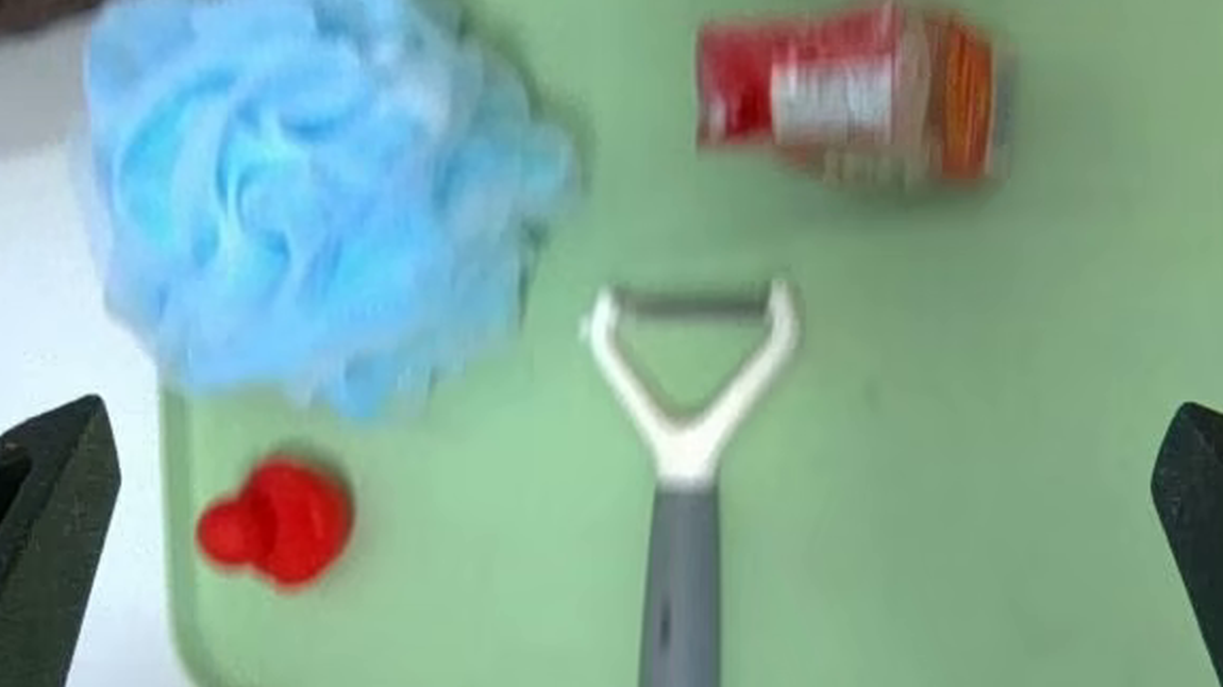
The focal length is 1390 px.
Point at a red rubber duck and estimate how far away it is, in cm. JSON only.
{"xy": [277, 526], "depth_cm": 47.4}
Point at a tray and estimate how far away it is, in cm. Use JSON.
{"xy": [968, 668], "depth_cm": 37.2}
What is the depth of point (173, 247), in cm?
38.9
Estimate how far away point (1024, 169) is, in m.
0.353
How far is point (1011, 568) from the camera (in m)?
0.363
